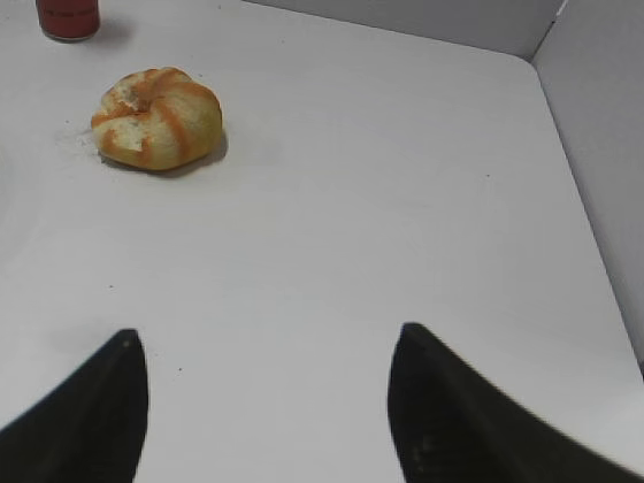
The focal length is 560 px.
Question: How far ahead of your fingertips is the orange-streaked bun, counting only the way the gripper faces (millimeters)? Number only.
Answer: 328

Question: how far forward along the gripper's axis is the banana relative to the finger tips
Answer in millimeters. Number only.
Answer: Not in view

